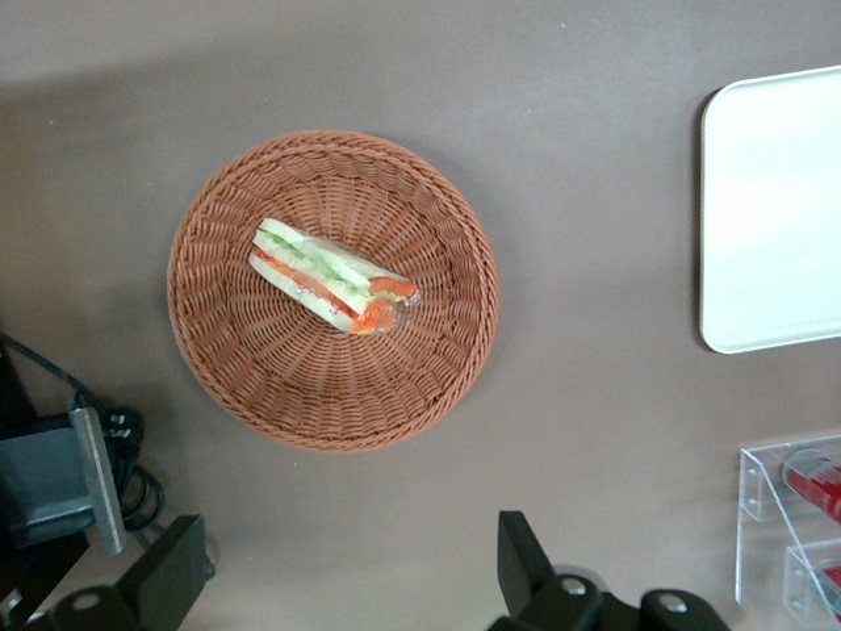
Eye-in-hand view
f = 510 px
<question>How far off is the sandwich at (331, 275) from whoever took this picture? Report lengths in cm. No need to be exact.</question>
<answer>40 cm</answer>
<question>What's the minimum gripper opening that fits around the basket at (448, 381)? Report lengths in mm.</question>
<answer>293 mm</answer>
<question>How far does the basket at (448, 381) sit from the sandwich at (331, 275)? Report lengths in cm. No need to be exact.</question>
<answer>16 cm</answer>
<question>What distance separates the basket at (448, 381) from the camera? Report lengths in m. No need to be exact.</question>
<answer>0.49 m</answer>
